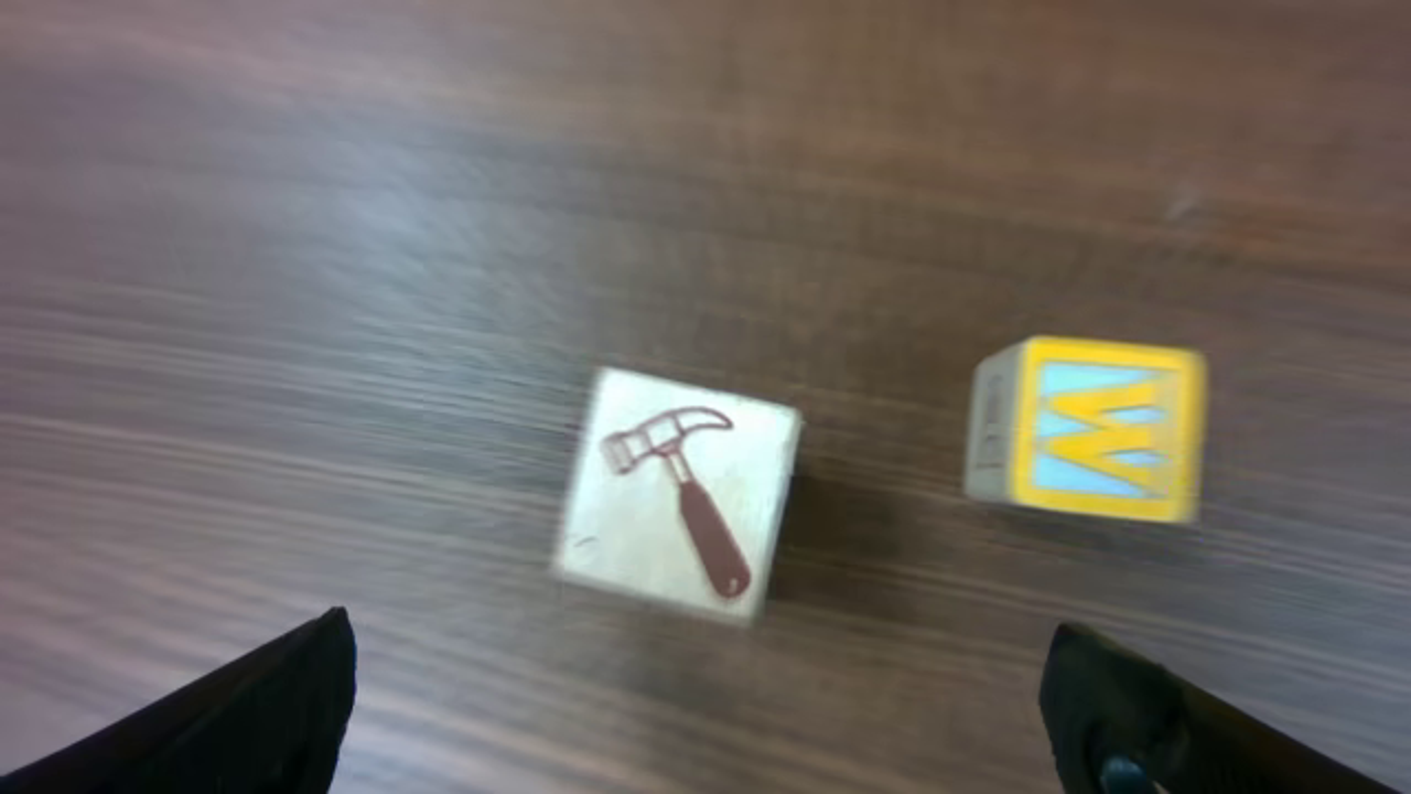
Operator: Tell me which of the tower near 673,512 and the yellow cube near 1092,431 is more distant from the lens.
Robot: yellow cube
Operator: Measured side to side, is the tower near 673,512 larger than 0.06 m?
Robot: no
